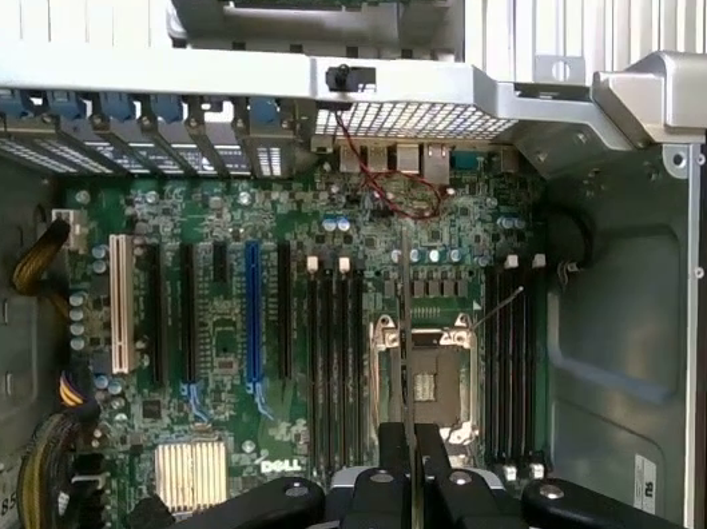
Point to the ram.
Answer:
[405, 325]

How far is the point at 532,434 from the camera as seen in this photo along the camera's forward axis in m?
0.370

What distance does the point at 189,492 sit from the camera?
338 mm

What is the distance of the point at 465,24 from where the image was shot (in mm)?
392

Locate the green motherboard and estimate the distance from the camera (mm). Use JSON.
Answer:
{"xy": [229, 353], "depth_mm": 349}

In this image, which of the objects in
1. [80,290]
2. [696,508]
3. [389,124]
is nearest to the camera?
[696,508]

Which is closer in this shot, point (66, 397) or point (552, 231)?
point (66, 397)

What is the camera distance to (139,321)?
34.2 cm

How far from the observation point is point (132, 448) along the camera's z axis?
339 millimetres

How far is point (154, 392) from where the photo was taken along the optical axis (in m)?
0.343

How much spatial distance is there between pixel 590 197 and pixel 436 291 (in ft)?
0.374

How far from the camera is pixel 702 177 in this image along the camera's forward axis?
229 millimetres

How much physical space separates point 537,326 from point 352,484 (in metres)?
0.294

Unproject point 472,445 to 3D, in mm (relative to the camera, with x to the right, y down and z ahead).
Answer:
(84, 128, 364)

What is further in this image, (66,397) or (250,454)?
(250,454)

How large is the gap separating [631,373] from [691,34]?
306 mm

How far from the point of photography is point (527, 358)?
372mm

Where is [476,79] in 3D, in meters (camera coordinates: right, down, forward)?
(0.050, -0.076, 0.217)

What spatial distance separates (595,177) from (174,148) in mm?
234
